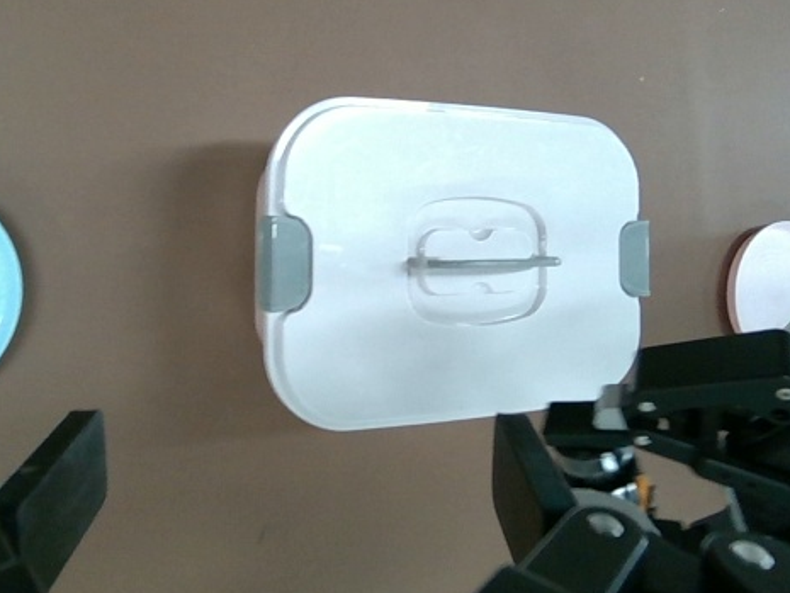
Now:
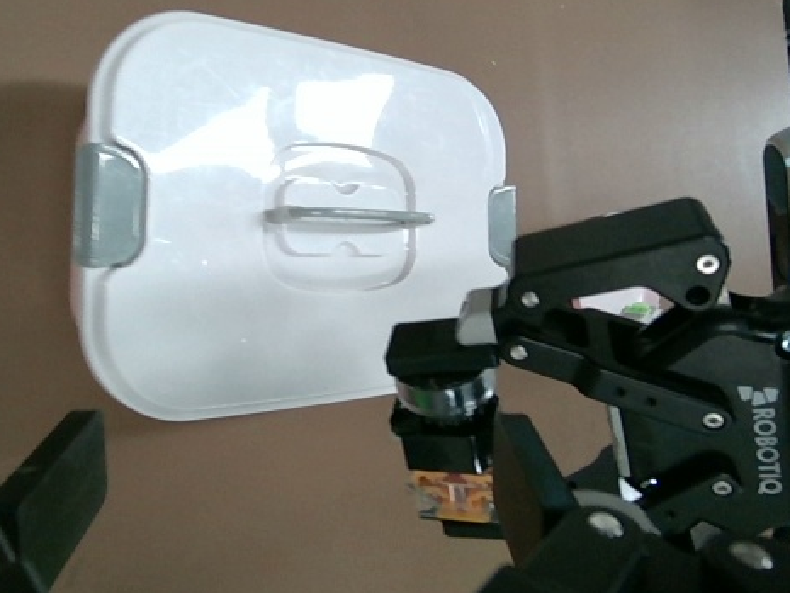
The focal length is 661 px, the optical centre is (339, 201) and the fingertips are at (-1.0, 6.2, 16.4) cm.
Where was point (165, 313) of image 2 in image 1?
[329, 346]
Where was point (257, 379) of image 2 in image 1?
[404, 398]
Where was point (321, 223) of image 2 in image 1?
[458, 269]
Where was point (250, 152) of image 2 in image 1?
[395, 212]
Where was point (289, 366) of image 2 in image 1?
[431, 387]
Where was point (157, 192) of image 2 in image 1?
[319, 251]
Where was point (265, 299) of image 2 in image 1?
[409, 333]
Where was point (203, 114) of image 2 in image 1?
[355, 184]
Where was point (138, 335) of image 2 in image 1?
[308, 364]
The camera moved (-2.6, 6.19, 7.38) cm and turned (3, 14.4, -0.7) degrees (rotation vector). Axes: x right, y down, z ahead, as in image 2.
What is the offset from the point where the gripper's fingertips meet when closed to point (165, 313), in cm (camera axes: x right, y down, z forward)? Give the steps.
In image 1: (329, 346)
Lens distortion: small
Without the rotation = (329, 346) rotated by (-3, -14.4, 0.7) degrees = (155, 388)
Shift in y = 388 - 313 = 75 px
Pixels from centre = 388 - 201 = 187 px
Depth = (focal length × move down - pixels from centre × move ahead) / shift = (661 × 6.19 - 187 × 7.38) / 75 = (4091.59 - 1380.06) / 75 = 2711.53 / 75 = 36.2 cm
Right of the camera = (x - centre x) × depth / focal length = (165 - 339) × 36.2 / 661 = -9.5 cm
Down from the camera = (y - centre y) × depth / focal length = (313 - 201) × 36.2 / 661 = 6.1 cm
Offset = (right, down, depth) - fingertips = (-9.5, 6.1, 36.2) - (-1.0, 6.2, 16.4) = (-8.5, -0.1, 19.8) cm
Is that point where the fingertips would close? no
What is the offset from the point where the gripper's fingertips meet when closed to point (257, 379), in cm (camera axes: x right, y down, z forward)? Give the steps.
In image 1: (404, 398)
Lens distortion: small
Without the rotation = (404, 398) rotated by (-3, -14.4, 0.7) degrees = (234, 438)
Shift in y = 438 - 379 = 59 px
Pixels from centre = 438 - 201 = 237 px
Depth = (focal length × move down - pixels from centre × move ahead) / shift = (661 × 6.19 - 237 × 7.38) / 59 = (4091.59 - 1749.06) / 59 = 2342.53 / 59 = 39.7 cm
Right of the camera = (x - centre x) × depth / focal length = (257 - 339) × 39.7 / 661 = -4.9 cm
Down from the camera = (y - centre y) × depth / focal length = (379 - 201) × 39.7 / 661 = 10.7 cm
Offset = (right, down, depth) - fingertips = (-4.9, 10.7, 39.7) - (-1.0, 6.2, 16.4) = (-3.9, 4.5, 23.3) cm
Is that point where the fingertips would close? no
